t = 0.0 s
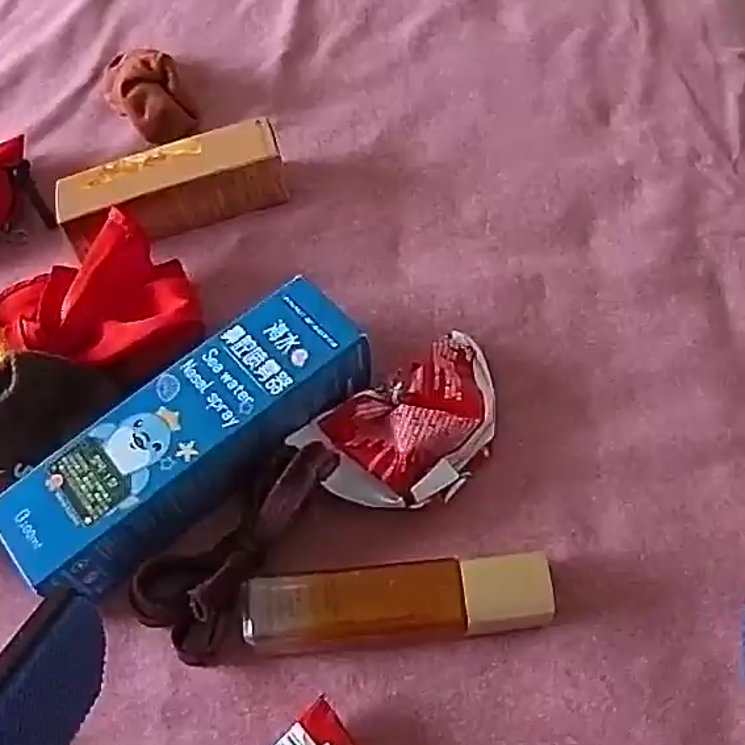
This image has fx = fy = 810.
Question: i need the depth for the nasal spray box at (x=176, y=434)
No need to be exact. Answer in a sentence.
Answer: The z-distance from the camera to the nasal spray box at (x=176, y=434) is 313 mm.

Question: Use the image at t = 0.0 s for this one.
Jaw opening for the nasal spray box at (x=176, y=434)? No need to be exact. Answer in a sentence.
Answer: The nasal spray box at (x=176, y=434) is approximately 56 mm in width.

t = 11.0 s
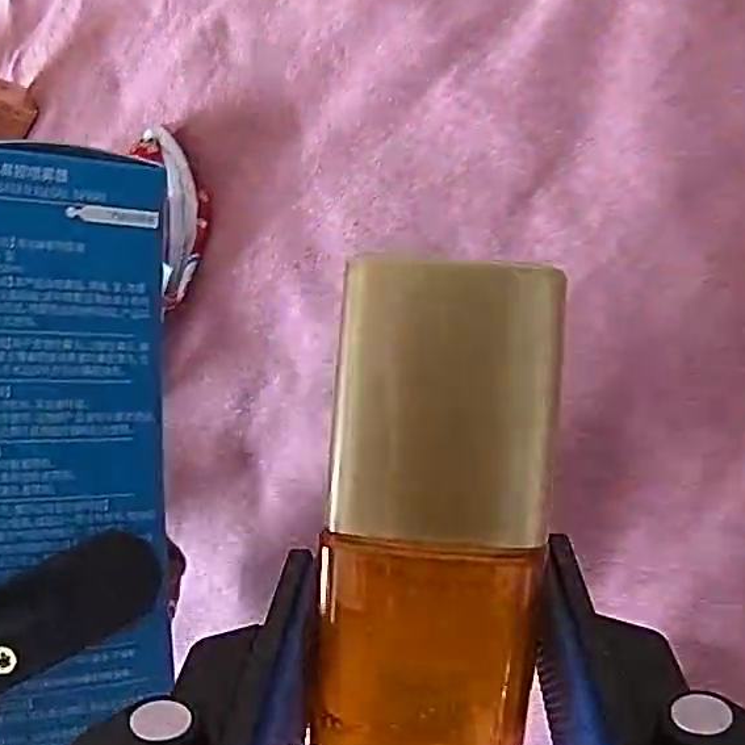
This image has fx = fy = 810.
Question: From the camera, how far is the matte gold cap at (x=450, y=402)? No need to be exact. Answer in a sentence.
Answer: The matte gold cap at (x=450, y=402) lies at roughly 97 mm from the camera.

